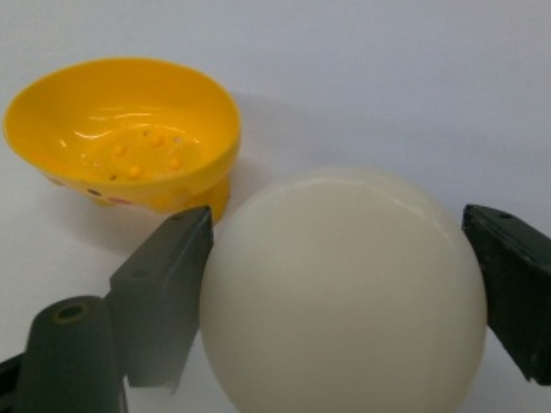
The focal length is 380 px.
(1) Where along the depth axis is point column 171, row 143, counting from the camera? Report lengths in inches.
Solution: 8.1 inches.
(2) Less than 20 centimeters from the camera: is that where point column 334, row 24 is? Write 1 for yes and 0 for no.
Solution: 0
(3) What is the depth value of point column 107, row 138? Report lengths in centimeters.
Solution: 21.3 centimeters.
